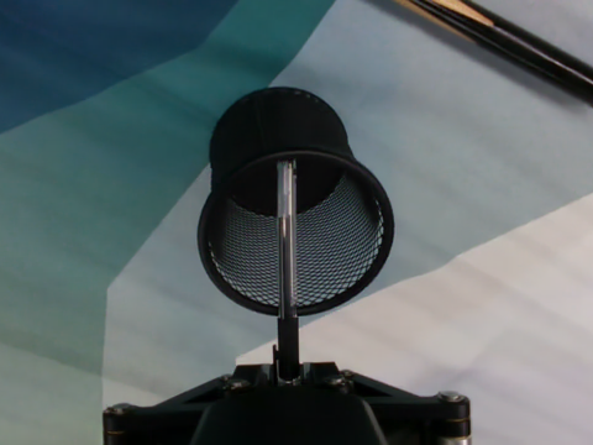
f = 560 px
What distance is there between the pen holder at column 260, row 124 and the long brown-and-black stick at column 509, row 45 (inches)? 5.8
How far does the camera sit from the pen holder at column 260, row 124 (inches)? 10.3
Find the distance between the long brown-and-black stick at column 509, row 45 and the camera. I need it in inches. 12.0
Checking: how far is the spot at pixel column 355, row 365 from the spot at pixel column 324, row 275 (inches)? 6.7
